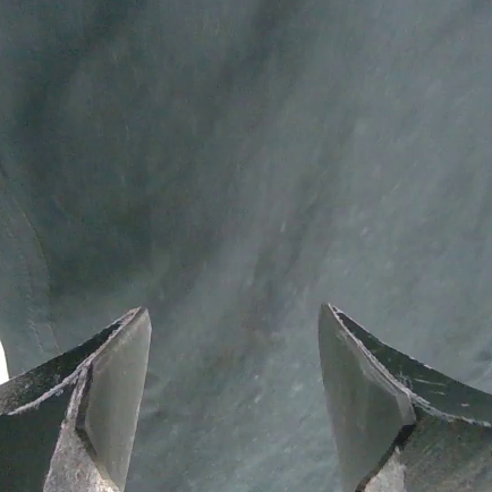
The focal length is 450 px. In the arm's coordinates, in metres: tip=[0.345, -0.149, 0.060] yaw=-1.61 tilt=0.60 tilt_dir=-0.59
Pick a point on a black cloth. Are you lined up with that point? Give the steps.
Black cloth: at (228, 162)
Going straight down, the gripper lands at: (193, 266)
Offset right in the image ≈ 0.015 m
Offset up in the image ≈ 0.044 m
Image right, in the arm's axes = (cos(yaw), sin(yaw)) = (cos(-1.61), sin(-1.61)) = (-0.039, -0.999)
Image up, in the arm's axes = (-sin(yaw), cos(yaw)) = (0.999, -0.039)
Move = offset right * image right + offset up * image up = 0.015 * (-0.039, -0.999) + 0.044 * (0.999, -0.039) = (0.043, -0.017) m
Target = tip + move = (0.345, -0.149) + (0.043, -0.017) = (0.388, -0.166) m
Distance to move = sqrt(0.043^2 + (-0.017)^2) = 0.046 m
Lined up (within 0.02 m)? 0.046 >= 0.02, so no
